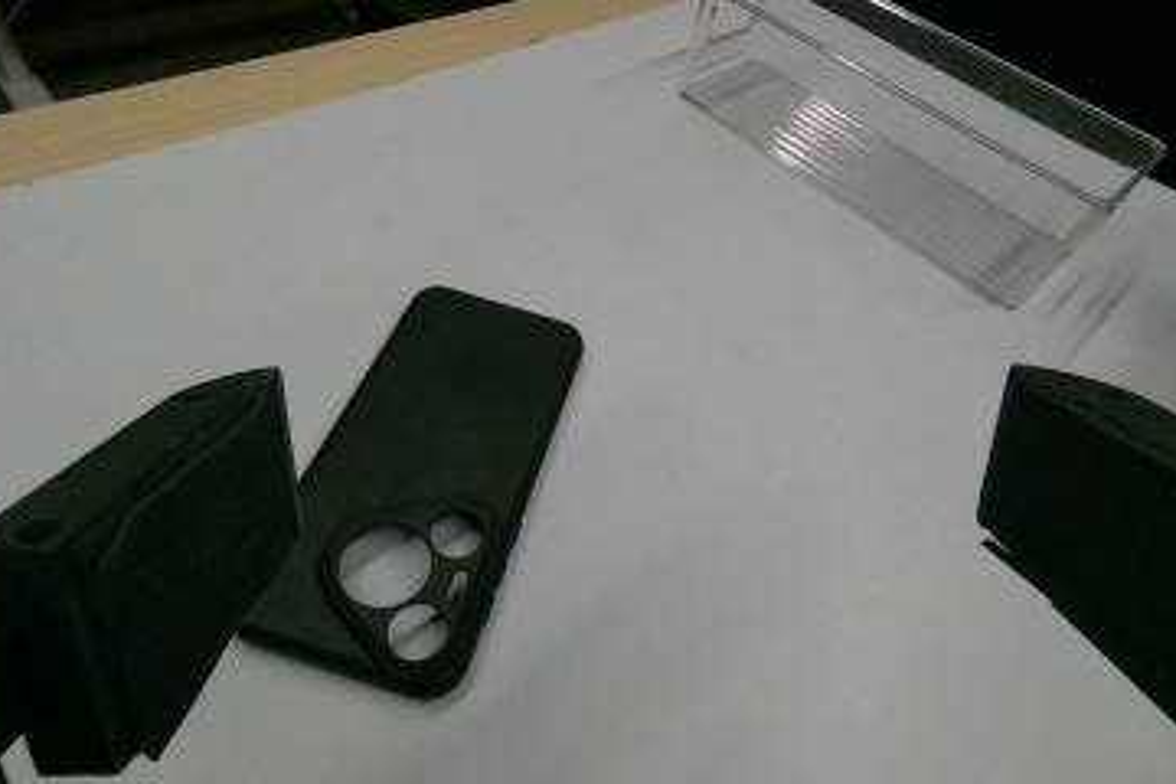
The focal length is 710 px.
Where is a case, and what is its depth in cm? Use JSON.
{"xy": [429, 458], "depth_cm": 25.7}
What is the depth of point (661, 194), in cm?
40.1
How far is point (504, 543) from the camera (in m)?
0.242
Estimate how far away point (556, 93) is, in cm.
45.2
